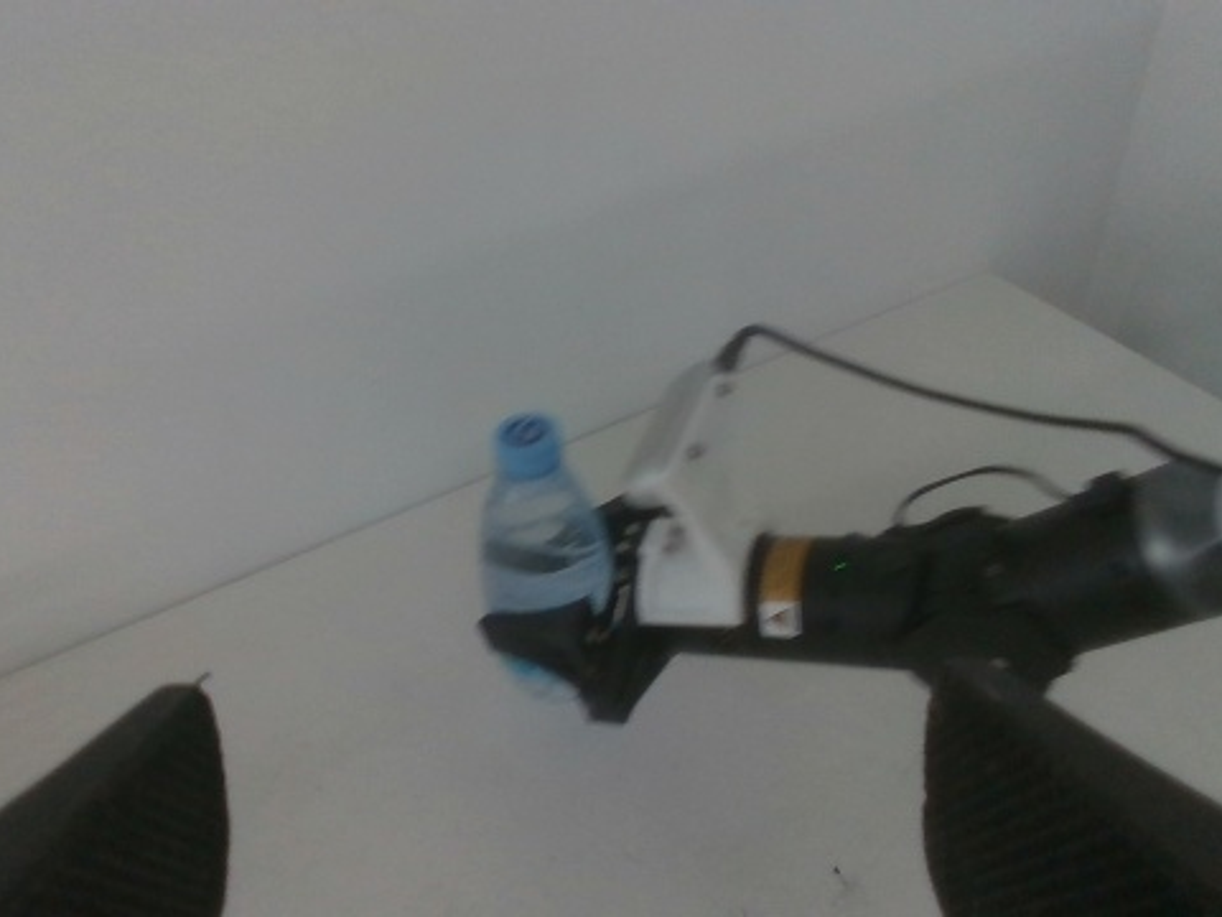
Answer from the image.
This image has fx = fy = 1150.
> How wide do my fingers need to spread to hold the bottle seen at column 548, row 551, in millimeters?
50 mm
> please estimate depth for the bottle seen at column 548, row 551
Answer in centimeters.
50.9 cm
